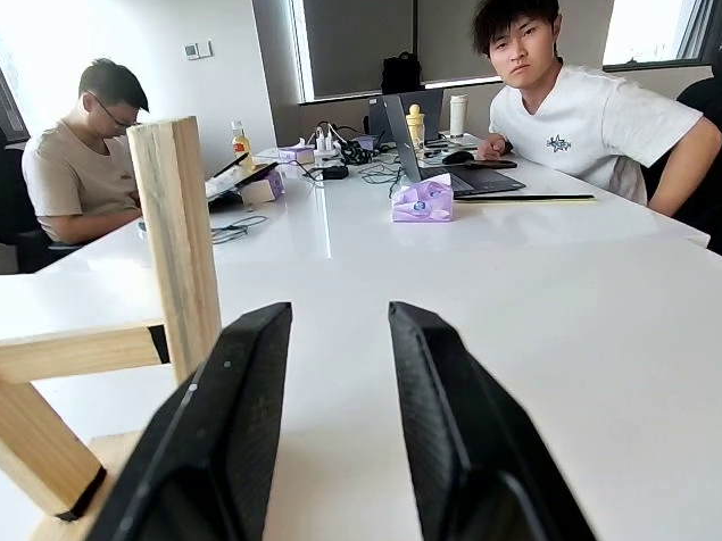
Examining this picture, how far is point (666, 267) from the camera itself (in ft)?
1.518

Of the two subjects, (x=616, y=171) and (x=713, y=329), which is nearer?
(x=713, y=329)

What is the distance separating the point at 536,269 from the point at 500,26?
685 millimetres

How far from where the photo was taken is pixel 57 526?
0.186 meters

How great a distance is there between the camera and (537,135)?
1.010m

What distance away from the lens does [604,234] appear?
1.881 ft

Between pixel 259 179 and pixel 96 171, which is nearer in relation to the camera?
pixel 259 179

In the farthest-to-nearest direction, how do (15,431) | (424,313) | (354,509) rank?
(354,509) > (15,431) > (424,313)

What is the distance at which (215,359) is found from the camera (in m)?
0.067

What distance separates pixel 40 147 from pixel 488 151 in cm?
135.5

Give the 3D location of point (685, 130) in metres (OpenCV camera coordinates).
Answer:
(0.687, -0.296, 0.764)

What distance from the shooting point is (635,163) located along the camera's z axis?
0.890 m

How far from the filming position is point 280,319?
9.0cm

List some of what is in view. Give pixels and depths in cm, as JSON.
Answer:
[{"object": "purple tissue pack", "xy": [423, 199], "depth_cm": 68.8}]

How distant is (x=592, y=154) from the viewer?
91.2 cm

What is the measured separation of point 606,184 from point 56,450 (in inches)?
44.72

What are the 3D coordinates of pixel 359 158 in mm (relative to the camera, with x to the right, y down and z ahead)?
(-5, -412, 1304)

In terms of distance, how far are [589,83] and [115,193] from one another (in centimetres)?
147.7
